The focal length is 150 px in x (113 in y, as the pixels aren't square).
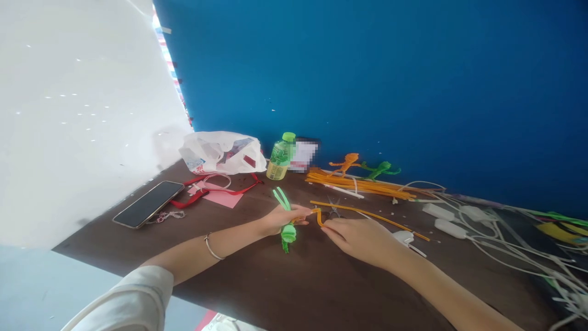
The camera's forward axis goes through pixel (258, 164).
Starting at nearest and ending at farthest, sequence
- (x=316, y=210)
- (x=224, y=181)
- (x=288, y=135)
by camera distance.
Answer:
(x=316, y=210), (x=288, y=135), (x=224, y=181)

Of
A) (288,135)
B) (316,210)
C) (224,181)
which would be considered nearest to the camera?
(316,210)

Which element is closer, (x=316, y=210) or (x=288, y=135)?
(x=316, y=210)

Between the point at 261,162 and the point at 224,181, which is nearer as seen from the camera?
the point at 261,162

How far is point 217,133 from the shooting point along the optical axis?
1.303 ft

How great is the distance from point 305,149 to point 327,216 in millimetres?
274

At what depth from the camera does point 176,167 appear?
1.646 ft

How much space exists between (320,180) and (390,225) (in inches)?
8.81

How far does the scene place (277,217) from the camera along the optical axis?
312 mm

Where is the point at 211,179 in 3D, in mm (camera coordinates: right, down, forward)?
(-148, 62, 463)

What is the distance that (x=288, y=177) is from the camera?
1.640 feet

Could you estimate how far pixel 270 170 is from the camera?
458 mm

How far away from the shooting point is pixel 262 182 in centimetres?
46.8

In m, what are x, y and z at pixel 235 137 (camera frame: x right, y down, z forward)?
(-0.062, -0.100, 0.394)

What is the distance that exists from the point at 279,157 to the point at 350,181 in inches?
11.43

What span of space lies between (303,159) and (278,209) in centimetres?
25.1

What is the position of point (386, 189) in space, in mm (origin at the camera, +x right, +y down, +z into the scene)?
(417, 104, 478)

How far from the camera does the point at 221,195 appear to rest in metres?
0.416

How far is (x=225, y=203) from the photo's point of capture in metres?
0.398

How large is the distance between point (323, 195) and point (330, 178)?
9.0 cm

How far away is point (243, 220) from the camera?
0.369 m

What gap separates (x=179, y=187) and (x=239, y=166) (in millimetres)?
183
